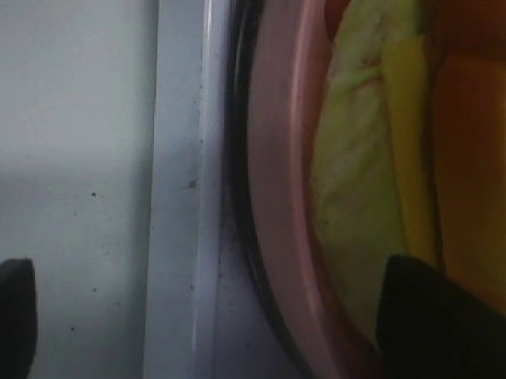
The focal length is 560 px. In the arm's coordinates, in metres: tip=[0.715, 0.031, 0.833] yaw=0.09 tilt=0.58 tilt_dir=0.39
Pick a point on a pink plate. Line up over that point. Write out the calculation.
Pink plate: at (292, 42)
Spot straight below the gripper: (77, 206)
Error right in the picture ≈ 0.024 m
Error up in the picture ≈ 0.054 m
Picture right, in the arm's axes = (cos(yaw), sin(yaw)) = (cos(0.09), sin(0.09)) = (0.996, 0.090)
Picture up, in the arm's axes = (-sin(yaw), cos(yaw)) = (-0.090, 0.996)
Move = error right × picture right + error up × picture up = 0.024 × (0.996, 0.090) + 0.054 × (-0.090, 0.996) = (0.019, 0.056) m
New position = tip + move = (0.715, 0.031) + (0.019, 0.056) = (0.734, 0.087) m
Length of the move = √(0.019² + 0.056²) = 0.059 m
Already lined up (within 0.02 m)? 0.059 ≥ 0.02, so no
